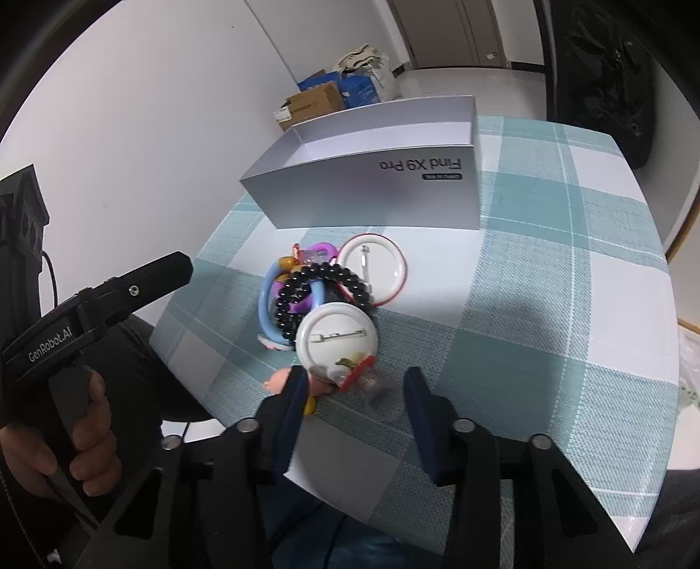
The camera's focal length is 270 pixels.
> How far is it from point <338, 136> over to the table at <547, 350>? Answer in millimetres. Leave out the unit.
253
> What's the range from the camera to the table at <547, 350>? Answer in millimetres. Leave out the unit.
109
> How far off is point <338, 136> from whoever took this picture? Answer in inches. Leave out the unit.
9.1
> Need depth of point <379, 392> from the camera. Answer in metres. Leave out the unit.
0.132
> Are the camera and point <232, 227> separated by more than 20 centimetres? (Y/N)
Y.
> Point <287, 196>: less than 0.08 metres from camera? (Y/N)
N.
